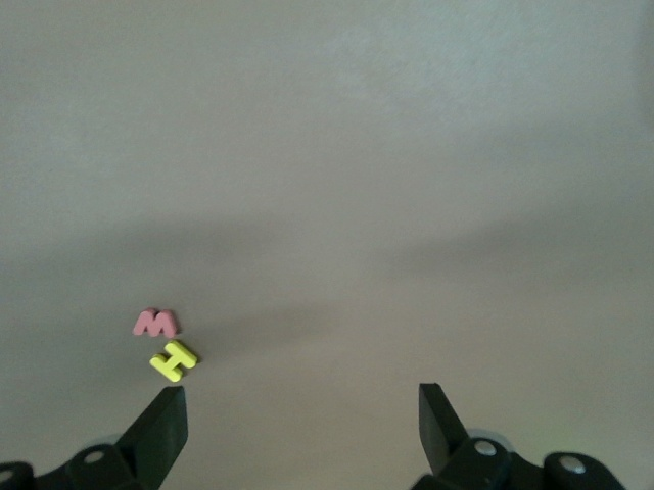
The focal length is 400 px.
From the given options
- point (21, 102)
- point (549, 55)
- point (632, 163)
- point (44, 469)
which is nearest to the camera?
point (21, 102)

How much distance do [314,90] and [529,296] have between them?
0.277 meters

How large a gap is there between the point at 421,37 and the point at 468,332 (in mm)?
268

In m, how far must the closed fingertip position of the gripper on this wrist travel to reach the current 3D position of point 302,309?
0.201

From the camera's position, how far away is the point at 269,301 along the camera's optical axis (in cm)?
36.0

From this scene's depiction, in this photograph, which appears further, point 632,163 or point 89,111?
point 632,163

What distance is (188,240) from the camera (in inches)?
13.42

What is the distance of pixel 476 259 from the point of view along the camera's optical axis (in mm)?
366

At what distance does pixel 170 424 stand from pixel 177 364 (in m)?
0.247

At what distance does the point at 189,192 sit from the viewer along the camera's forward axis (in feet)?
1.087

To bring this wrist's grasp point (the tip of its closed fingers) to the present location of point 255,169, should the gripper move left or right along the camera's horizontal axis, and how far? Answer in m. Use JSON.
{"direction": "left", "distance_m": 0.050}

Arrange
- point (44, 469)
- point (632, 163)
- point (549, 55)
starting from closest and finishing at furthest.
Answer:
point (549, 55), point (632, 163), point (44, 469)

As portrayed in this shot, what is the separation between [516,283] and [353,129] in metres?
0.212

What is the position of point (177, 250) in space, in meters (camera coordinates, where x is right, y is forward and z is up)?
(-0.132, 0.342, -0.004)

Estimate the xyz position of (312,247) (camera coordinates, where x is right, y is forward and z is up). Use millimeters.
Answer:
(-15, 351, -1)

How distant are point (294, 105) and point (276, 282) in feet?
0.500

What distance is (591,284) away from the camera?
38.1 cm

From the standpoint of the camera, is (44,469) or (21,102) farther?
(44,469)

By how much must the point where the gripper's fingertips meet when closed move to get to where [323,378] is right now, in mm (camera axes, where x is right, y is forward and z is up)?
(5, 220, -68)

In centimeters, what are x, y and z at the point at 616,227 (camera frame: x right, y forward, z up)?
(27.1, 36.9, 1.8)

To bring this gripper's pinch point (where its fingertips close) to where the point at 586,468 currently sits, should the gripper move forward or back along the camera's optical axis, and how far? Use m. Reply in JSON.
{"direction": "back", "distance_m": 0.072}

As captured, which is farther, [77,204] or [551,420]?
[551,420]

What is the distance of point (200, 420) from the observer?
1.261 feet

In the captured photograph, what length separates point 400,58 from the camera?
319 mm

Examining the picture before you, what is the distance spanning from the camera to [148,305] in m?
0.352

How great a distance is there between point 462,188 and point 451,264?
0.232ft

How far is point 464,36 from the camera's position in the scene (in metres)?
0.318
